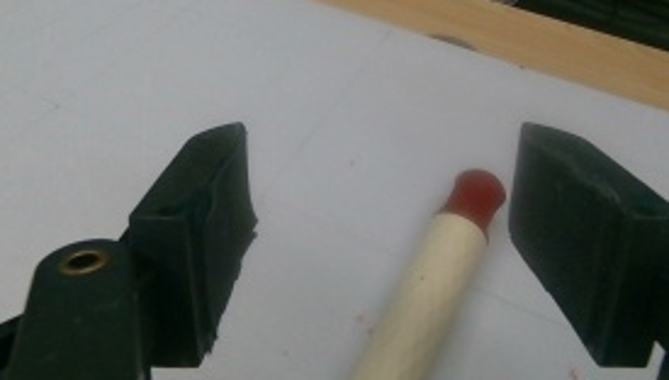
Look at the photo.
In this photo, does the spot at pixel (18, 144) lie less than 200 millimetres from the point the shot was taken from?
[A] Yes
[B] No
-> [B] No
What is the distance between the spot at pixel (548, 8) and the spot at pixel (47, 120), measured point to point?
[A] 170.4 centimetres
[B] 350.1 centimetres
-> [A] 170.4 centimetres
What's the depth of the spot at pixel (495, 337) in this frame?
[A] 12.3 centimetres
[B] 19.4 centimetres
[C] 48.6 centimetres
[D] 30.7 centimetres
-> [B] 19.4 centimetres
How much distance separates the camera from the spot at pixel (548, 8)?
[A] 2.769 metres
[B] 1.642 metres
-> [B] 1.642 metres
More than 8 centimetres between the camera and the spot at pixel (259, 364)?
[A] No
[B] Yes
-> [B] Yes
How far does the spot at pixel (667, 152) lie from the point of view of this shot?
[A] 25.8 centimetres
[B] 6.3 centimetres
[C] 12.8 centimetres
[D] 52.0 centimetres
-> [A] 25.8 centimetres
